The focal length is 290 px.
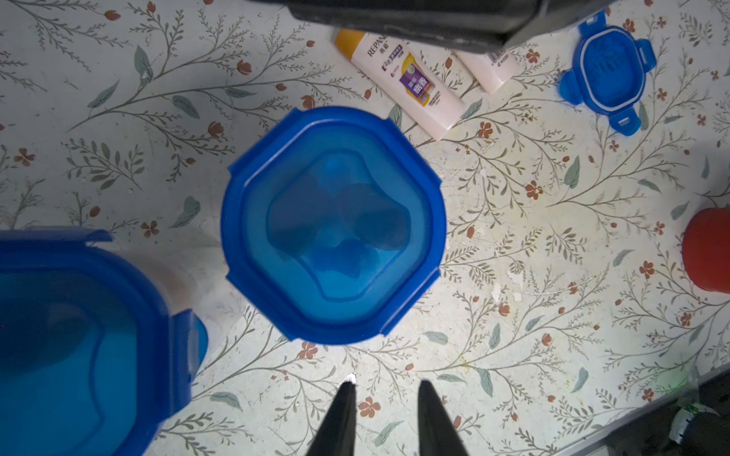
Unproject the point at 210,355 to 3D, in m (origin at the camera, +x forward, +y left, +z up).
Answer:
(0.240, 0.123, -0.095)

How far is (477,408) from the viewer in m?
0.272

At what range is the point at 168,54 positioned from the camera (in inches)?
9.36

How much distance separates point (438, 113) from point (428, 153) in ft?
0.116

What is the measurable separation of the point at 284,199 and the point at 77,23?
25.7 centimetres

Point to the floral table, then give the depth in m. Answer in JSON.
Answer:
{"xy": [552, 240], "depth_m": 0.286}

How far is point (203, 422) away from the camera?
23.8cm

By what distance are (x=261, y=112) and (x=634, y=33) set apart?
1.313ft

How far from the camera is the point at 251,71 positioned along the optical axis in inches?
9.70

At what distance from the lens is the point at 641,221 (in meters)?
0.302

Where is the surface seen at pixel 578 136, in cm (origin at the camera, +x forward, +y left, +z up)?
(29.1, -22.3, 8.9)

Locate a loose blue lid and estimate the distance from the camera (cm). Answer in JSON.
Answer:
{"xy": [607, 74], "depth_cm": 29.3}

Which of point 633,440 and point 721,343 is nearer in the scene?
point 633,440

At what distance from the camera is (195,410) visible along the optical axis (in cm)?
23.8

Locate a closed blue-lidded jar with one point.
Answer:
(331, 221)

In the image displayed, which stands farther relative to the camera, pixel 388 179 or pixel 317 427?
pixel 317 427

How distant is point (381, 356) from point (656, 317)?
1.029 feet

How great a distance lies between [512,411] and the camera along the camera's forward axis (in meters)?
0.278

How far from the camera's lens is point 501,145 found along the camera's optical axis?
10.97 inches

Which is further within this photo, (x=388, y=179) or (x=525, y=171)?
(x=525, y=171)
